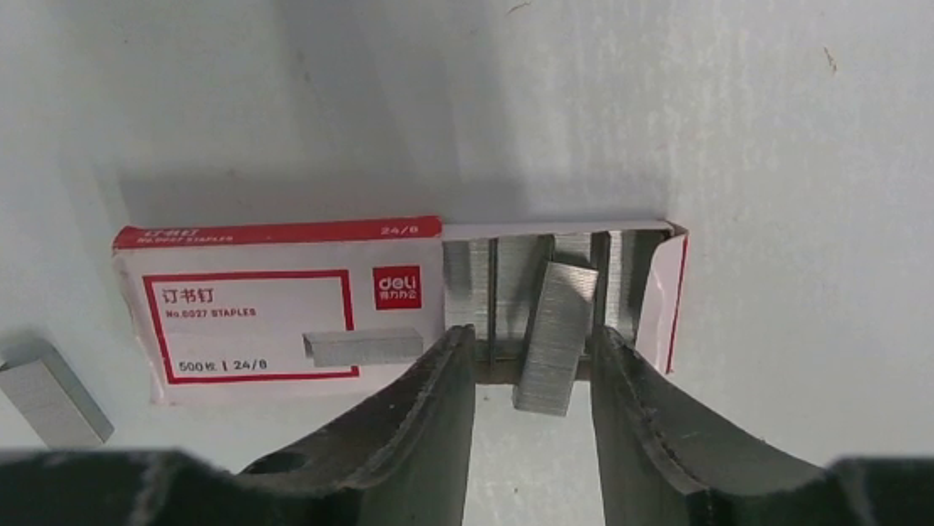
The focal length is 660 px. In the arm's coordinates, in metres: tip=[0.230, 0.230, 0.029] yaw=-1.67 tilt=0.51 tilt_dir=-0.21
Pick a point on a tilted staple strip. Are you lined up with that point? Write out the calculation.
Tilted staple strip: pixel (557, 331)
Spot straight below the gripper: (530, 333)
Error right in the picture ≈ 0.006 m
Error up in the picture ≈ 0.000 m
Picture right, in the arm's axes = (cos(yaw), sin(yaw)) = (cos(-1.67), sin(-1.67)) = (-0.099, -0.995)
Picture up, in the arm's axes = (-sin(yaw), cos(yaw)) = (0.995, -0.099)
Move = error right × picture right + error up × picture up = 0.006 × (-0.099, -0.995) + 0.000 × (0.995, -0.099) = (-0.001, -0.006) m
Target = tip + move = (0.230, 0.230) + (-0.001, -0.006) = (0.229, 0.224) m
Length of the move = √((-0.001)² + (-0.006)²) = 0.006 m
Lined up (within 0.02 m)? 0.006 < 0.02, so yes
